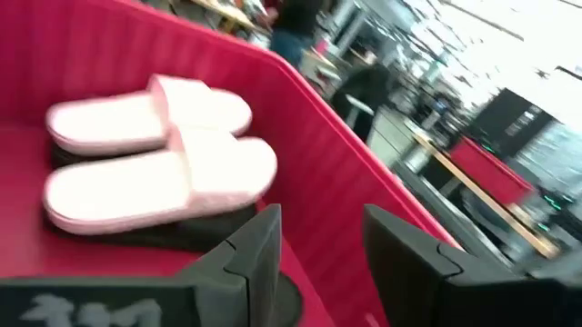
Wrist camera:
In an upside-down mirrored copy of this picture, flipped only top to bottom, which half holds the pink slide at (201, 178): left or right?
Left.
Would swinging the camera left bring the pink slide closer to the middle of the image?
Yes.
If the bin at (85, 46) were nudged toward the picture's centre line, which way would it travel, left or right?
Right.
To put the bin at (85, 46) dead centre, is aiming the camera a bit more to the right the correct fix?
No.
